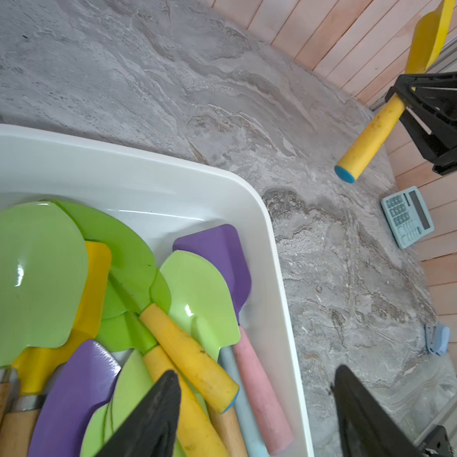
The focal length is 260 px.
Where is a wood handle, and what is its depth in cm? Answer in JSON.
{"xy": [18, 422], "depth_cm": 15.5}
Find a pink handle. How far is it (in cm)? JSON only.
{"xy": [269, 414], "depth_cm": 21.5}
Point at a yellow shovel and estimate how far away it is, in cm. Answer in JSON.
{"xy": [432, 27], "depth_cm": 24.0}
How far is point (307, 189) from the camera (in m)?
0.44
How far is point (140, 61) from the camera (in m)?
0.30
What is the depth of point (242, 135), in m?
0.38
